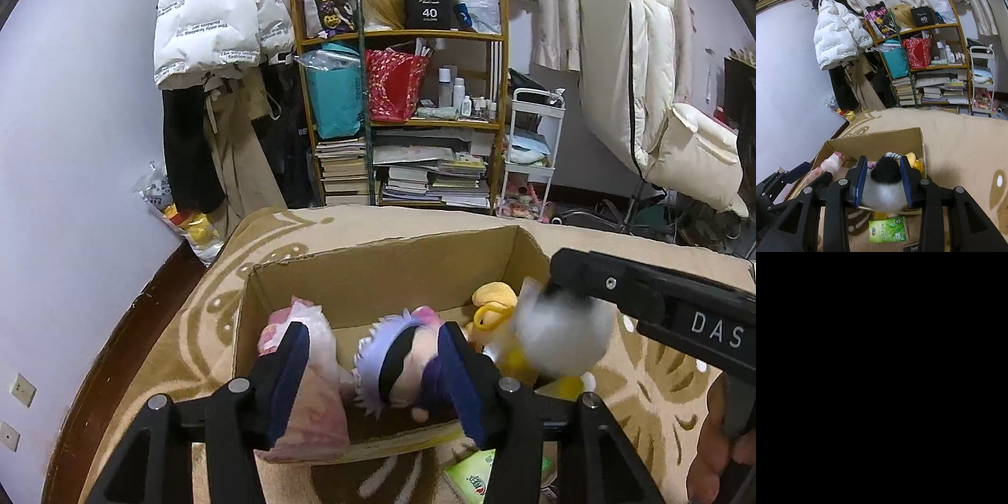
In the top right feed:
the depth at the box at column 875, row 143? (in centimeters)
26.3 centimeters

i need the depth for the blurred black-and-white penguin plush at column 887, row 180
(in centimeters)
9.1 centimeters

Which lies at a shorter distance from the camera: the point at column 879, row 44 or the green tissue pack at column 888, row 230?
The green tissue pack at column 888, row 230

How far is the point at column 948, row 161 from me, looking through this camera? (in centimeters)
25.0 centimeters

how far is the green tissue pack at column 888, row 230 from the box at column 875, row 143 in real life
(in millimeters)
188 millimeters

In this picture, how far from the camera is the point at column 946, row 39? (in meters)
0.726 meters

